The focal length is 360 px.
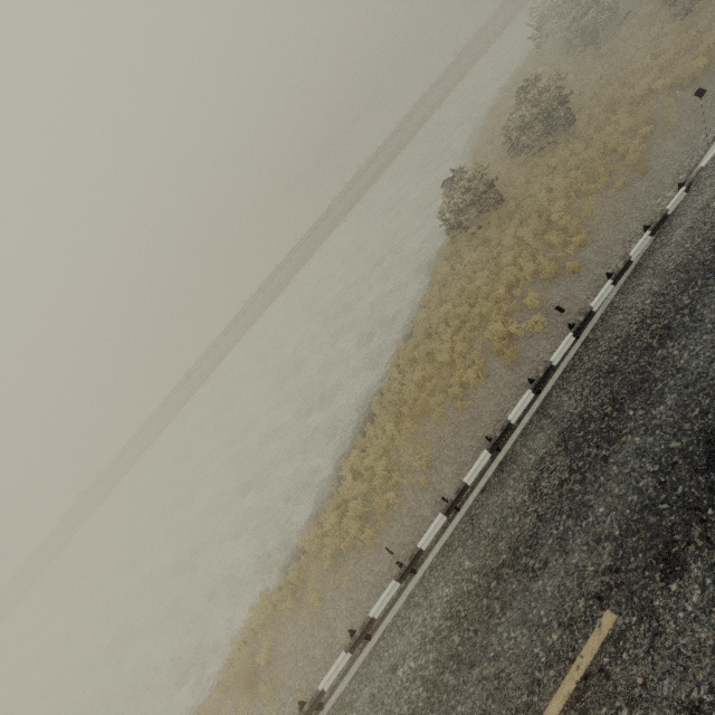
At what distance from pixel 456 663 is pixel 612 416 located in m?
6.56

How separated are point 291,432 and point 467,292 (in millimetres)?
11357

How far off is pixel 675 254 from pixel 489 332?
17.4 ft

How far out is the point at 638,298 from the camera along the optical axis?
9867mm

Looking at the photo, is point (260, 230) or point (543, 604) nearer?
point (543, 604)

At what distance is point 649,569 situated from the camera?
6570 millimetres

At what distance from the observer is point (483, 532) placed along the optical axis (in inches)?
352

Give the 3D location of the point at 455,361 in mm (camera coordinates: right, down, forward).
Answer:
(3708, 148, 13562)

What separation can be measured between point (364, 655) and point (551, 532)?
568 cm

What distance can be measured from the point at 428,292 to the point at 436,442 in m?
8.18

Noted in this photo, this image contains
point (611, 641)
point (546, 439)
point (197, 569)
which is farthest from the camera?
point (197, 569)

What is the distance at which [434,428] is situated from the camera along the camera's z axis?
1220cm

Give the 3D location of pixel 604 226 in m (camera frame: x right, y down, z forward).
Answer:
(8.64, -4.58, 12.48)

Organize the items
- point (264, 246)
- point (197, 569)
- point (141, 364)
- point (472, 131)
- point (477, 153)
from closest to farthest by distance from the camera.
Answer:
point (197, 569)
point (477, 153)
point (472, 131)
point (264, 246)
point (141, 364)

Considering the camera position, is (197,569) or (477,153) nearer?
(197,569)

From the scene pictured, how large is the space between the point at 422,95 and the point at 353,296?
102 feet

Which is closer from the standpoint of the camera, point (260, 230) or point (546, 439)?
point (546, 439)

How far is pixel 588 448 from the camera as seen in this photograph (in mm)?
8453

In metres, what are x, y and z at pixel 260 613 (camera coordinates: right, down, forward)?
(-3.27, 8.67, 12.09)

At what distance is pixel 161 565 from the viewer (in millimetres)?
20078
